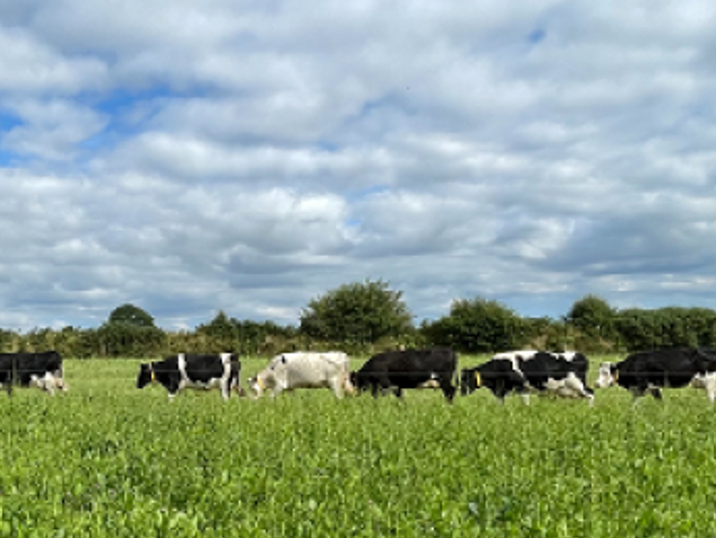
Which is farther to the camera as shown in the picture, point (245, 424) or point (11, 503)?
point (245, 424)

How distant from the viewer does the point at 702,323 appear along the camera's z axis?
56892 millimetres

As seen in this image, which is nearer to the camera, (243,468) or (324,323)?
(243,468)

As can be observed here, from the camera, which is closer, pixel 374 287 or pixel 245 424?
pixel 245 424

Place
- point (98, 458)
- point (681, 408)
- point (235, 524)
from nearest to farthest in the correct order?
point (235, 524)
point (98, 458)
point (681, 408)

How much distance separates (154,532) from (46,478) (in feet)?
8.12

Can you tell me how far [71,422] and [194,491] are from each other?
5764mm

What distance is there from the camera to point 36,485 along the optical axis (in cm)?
781

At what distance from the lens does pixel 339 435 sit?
10.6 meters

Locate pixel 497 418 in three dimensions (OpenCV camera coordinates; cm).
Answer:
(216, 238, 1211)

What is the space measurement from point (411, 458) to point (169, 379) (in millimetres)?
20502

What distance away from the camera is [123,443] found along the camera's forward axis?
10147mm

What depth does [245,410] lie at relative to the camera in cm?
1419

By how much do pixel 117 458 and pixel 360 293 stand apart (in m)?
54.7

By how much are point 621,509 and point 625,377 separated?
19443mm

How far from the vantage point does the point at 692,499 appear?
7033 millimetres

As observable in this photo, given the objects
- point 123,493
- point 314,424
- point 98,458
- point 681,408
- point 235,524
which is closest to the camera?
point 235,524

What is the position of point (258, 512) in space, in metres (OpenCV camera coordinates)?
(-0.86, 2.11, 6.58)

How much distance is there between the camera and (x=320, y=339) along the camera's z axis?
62072mm

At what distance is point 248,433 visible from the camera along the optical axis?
1093cm

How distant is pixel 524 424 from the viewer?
36.8ft

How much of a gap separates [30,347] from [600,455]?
56859 mm

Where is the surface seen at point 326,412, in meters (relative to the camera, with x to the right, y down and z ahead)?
(-0.55, 2.54, 13.43)
